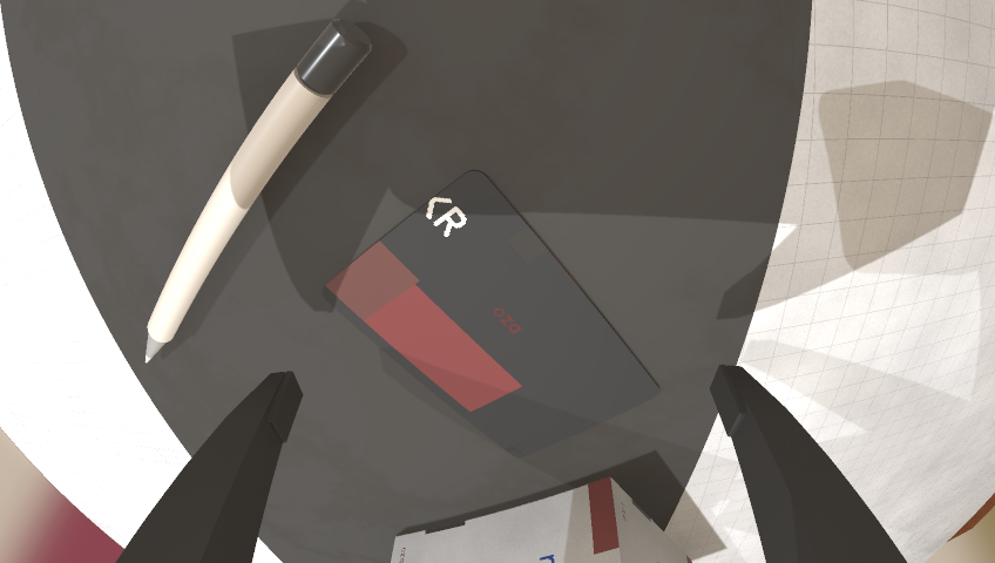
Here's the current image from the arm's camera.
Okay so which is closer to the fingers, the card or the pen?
The card.

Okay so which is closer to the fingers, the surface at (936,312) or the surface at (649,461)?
The surface at (649,461).

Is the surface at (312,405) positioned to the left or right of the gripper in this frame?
Left.

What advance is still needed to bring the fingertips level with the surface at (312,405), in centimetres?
2 cm.

